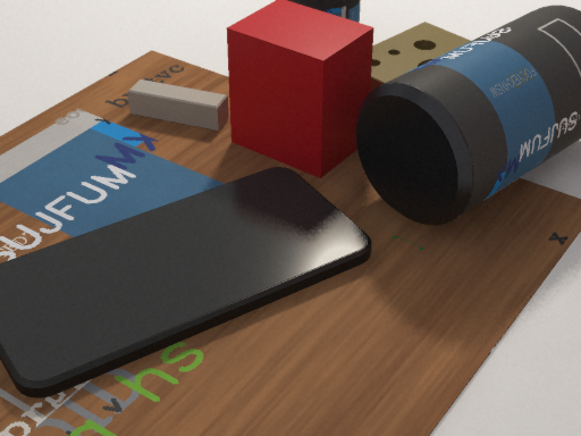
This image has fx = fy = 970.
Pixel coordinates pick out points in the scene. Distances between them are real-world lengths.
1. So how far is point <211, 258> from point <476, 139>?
119mm.
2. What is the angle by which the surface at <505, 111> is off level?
50°.
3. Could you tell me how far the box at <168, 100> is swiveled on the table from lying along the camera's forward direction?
70°.
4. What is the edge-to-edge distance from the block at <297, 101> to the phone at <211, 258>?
10mm.
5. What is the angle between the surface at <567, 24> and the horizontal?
12°.
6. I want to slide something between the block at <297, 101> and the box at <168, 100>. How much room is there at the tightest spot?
11mm.
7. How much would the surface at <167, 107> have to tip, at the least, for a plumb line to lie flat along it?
0°.
